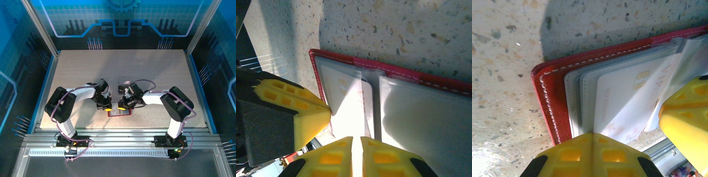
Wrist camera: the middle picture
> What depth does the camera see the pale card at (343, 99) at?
10.9 cm.
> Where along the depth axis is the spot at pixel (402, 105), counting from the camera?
7.1 cm.
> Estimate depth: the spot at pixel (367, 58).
8.6 cm.
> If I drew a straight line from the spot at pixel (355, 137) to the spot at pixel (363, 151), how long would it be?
4.9 cm.
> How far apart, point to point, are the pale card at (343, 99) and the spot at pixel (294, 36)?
10.5 cm.
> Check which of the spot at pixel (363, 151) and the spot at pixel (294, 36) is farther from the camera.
The spot at pixel (294, 36).
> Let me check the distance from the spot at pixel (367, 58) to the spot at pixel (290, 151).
9.1 cm.
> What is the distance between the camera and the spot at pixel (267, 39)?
26.8 cm.
